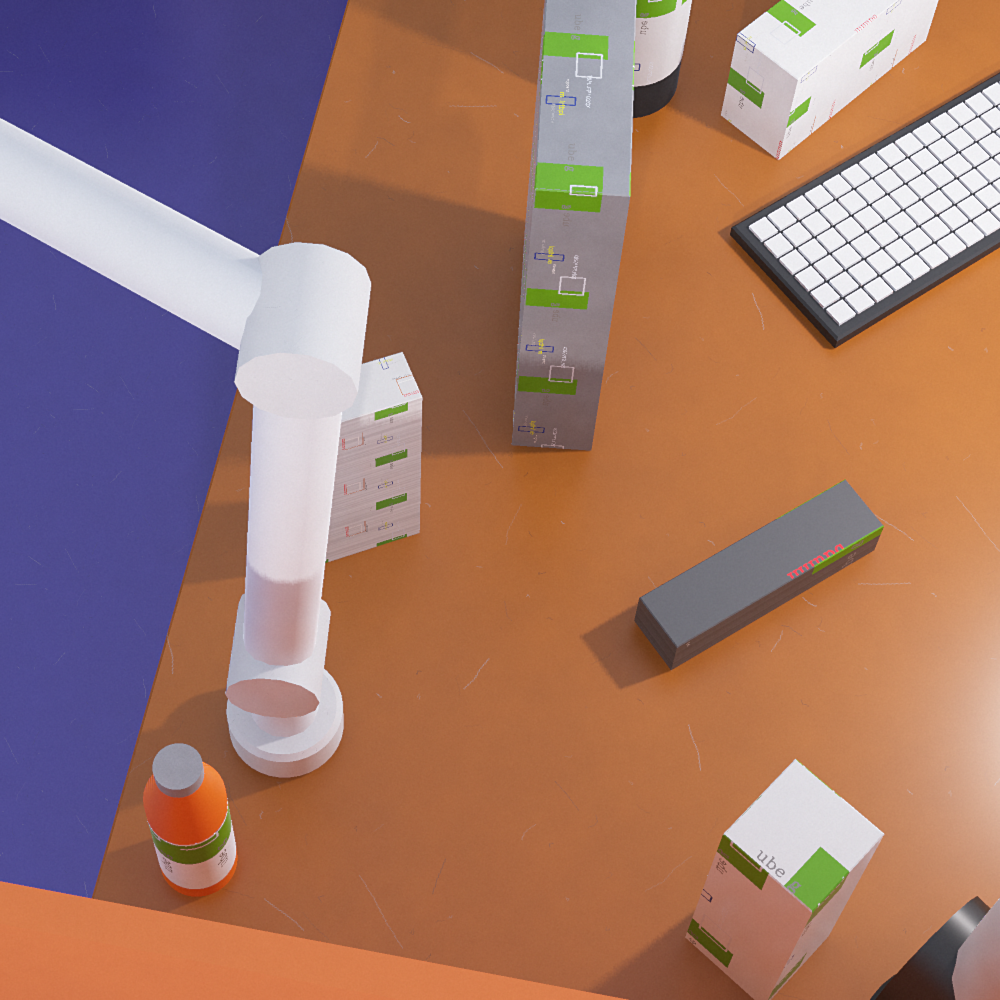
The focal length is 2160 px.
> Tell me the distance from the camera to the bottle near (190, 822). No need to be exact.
1.3 m or so.
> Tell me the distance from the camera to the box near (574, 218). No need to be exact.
1.4 m or so.
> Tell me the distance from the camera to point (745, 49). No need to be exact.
1.7 m or so.
